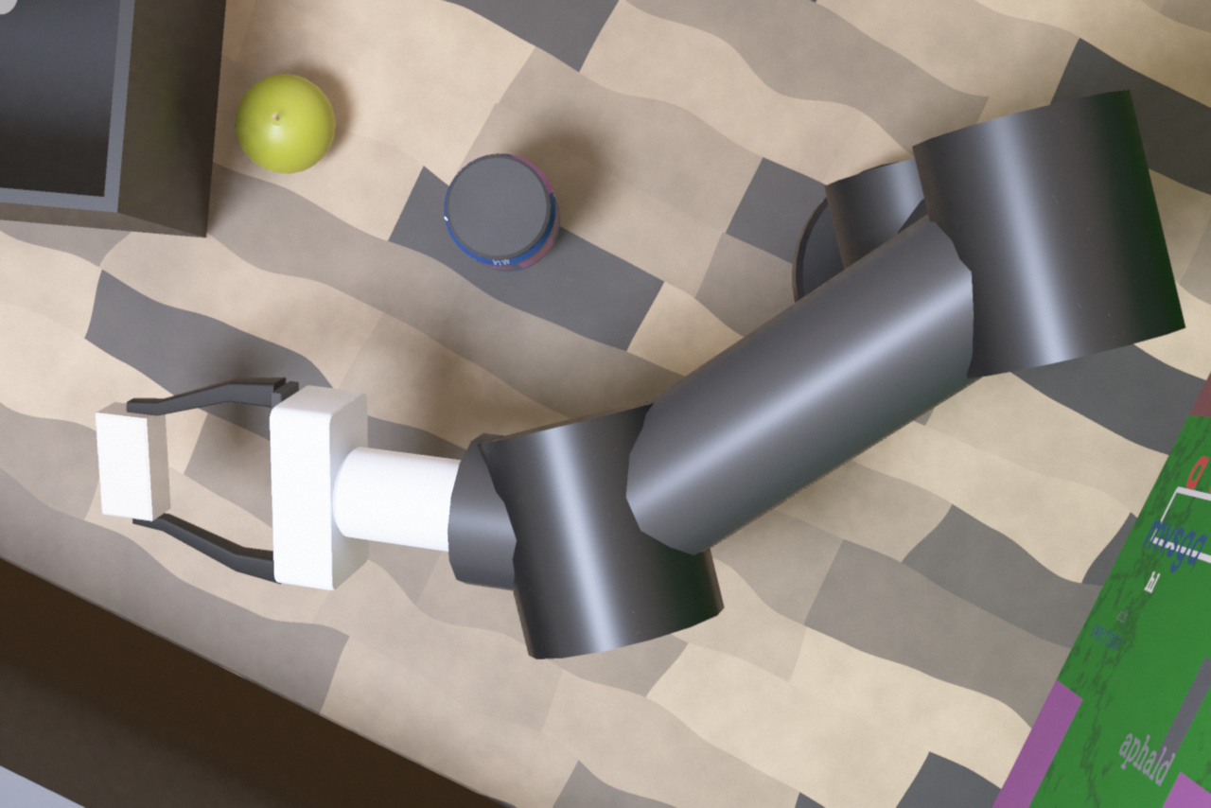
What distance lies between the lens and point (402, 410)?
124.5 centimetres

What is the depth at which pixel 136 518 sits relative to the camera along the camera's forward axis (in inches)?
43.45

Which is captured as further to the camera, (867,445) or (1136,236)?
(867,445)

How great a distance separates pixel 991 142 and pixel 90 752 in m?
0.599

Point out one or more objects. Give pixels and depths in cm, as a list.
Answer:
- jar [502, 212]: 113.1 cm

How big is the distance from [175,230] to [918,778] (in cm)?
57.0

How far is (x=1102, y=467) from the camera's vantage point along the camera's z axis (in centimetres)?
124.2

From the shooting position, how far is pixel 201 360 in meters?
1.245

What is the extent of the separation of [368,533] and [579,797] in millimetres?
289

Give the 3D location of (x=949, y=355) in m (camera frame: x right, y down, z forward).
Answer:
(0.162, -0.023, 0.930)

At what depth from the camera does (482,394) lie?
1244 mm

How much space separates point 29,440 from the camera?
1.247 m

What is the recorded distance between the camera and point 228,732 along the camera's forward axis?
1280 millimetres

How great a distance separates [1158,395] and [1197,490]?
4.11 inches

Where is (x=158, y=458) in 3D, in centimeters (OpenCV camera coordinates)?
(-24.9, 3.0, 110.1)

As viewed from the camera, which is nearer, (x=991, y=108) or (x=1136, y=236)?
(x=1136, y=236)

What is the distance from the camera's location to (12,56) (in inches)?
48.77

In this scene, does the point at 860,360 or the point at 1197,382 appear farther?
the point at 1197,382
